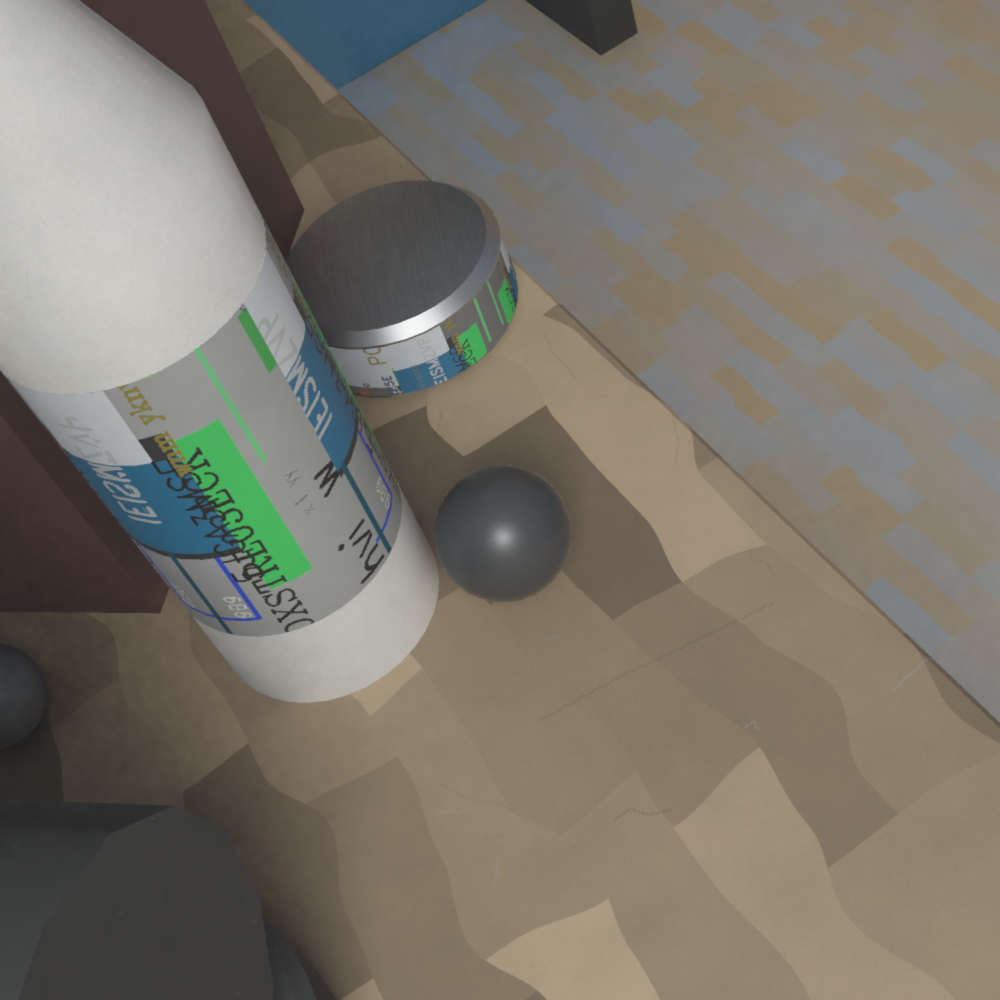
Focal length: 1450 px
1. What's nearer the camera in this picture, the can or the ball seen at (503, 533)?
ball
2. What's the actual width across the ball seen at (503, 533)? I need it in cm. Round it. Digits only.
4
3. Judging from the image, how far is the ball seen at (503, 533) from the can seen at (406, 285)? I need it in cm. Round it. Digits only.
12
